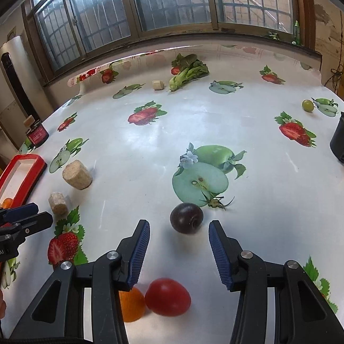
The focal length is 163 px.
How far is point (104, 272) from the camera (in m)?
0.062
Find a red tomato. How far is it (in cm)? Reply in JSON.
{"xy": [168, 297], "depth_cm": 9.2}
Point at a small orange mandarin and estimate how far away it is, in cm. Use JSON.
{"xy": [131, 304], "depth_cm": 9.1}
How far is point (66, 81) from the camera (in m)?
1.233
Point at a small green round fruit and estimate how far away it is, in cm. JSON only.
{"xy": [307, 105], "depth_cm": 22.6}
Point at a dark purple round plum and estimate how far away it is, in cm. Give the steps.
Location: (186, 217)
Endpoints: (172, 211), (201, 225)
Size in pixels = √((201 - 172)² + (225 - 211)²) = 32 px
True size ≈ 2.8 cm
Distance = focal length · true size / size in pixels = 163 · 2.8 / 32 = 14.3 cm
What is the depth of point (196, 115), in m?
0.253
